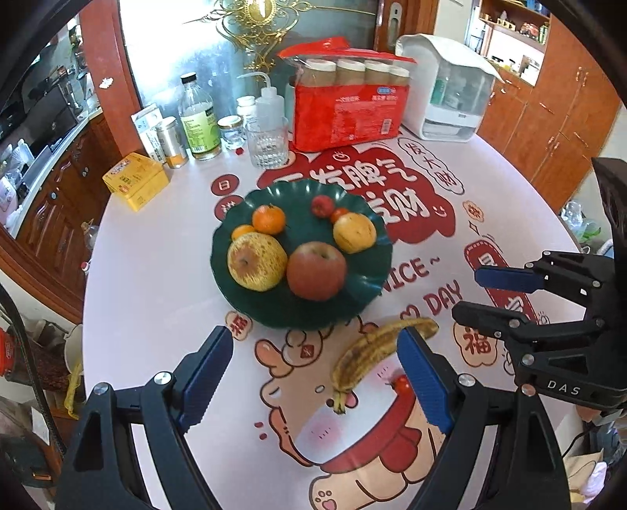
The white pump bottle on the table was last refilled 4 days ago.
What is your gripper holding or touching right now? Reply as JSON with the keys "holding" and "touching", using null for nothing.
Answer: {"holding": null, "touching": null}
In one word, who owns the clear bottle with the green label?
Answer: Unknown
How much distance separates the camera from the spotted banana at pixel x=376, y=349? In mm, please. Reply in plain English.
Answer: Its depth is about 234 millimetres.
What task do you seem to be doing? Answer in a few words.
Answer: Sorting fruit at a table
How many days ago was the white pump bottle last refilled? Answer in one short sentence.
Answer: It was last refilled 4 days ago.
